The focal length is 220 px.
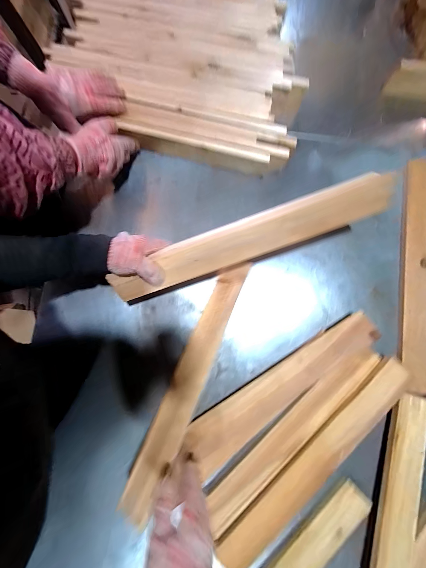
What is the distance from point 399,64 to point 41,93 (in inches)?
28.88

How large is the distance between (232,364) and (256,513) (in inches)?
9.97

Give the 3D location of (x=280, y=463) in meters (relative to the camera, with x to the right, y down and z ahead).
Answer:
(0.124, 0.329, 0.413)

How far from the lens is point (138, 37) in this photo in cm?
51.6

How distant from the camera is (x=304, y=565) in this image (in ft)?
1.28

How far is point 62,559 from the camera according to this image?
394 millimetres

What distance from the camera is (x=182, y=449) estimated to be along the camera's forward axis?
405 millimetres

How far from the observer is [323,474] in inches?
15.79

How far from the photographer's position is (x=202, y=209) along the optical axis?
0.52m

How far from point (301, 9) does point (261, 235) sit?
2038 millimetres

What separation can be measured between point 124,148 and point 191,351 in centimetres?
43.0

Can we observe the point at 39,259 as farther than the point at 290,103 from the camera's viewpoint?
No

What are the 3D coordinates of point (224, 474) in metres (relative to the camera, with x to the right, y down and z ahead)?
(0.022, 0.352, 0.415)

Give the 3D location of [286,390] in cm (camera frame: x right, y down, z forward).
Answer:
(13.4, 19.6, 41.1)

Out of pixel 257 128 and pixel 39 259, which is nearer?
pixel 39 259

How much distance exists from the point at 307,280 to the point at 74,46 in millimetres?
743

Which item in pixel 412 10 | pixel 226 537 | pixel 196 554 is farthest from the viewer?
pixel 412 10

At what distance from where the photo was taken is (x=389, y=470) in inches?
16.31

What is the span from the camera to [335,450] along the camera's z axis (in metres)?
0.41

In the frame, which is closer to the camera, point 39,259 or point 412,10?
point 39,259

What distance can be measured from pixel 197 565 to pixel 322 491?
264 millimetres

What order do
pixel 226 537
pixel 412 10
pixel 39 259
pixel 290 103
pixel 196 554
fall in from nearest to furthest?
pixel 196 554 < pixel 39 259 < pixel 226 537 < pixel 290 103 < pixel 412 10

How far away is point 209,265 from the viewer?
386 millimetres
